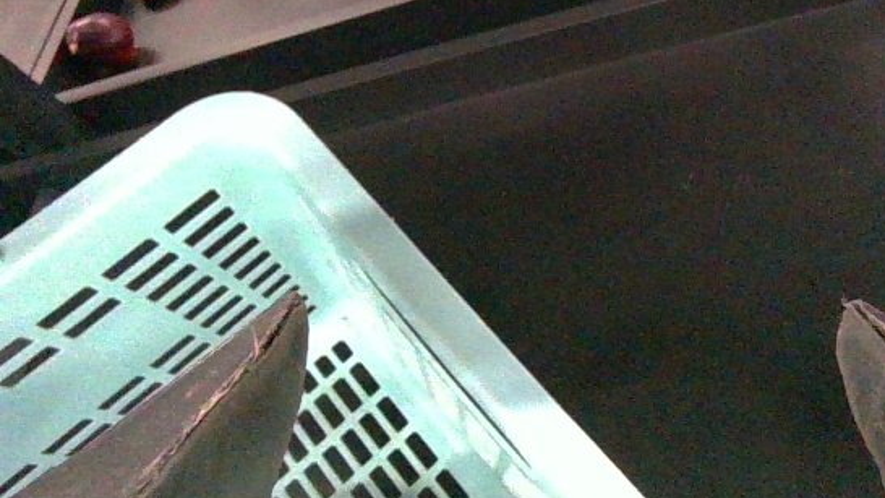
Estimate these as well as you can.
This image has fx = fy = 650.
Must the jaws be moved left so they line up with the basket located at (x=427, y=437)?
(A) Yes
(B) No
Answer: A
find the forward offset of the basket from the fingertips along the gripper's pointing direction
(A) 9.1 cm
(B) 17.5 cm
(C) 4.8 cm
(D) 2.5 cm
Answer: B
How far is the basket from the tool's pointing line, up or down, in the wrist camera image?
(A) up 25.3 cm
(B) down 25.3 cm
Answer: B
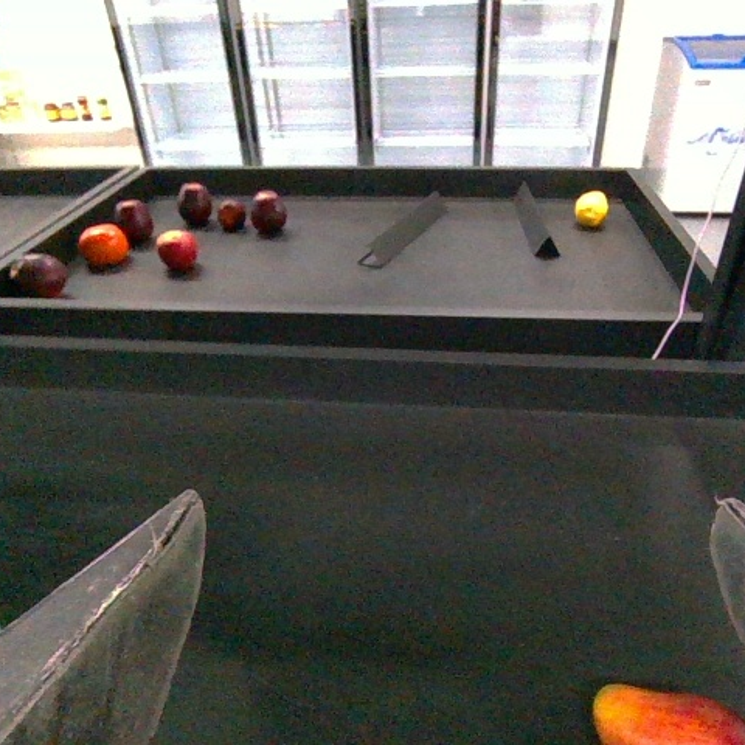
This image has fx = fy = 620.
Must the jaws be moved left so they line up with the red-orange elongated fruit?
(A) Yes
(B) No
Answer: B
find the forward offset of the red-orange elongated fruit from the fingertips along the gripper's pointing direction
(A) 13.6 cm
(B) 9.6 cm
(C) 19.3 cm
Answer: C
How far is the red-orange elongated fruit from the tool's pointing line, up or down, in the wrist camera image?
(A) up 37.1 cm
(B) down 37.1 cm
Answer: B
